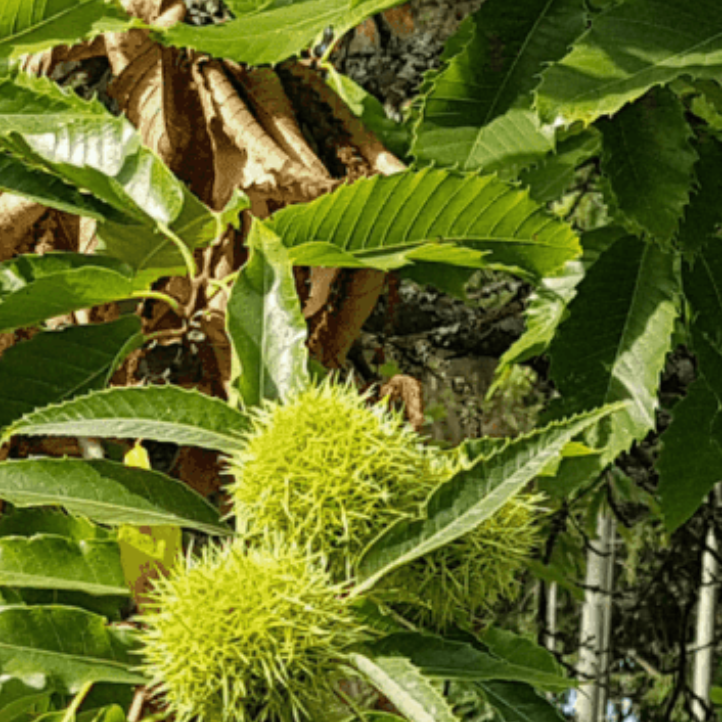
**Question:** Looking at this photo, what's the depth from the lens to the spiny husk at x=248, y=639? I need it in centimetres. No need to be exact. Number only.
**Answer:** 79

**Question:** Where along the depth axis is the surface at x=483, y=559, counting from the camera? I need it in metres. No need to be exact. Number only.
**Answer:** 0.85

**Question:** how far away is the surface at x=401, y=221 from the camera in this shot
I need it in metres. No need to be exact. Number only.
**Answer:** 0.89

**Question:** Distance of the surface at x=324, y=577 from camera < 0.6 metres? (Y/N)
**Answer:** N

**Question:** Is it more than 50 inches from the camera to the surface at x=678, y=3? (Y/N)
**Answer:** N

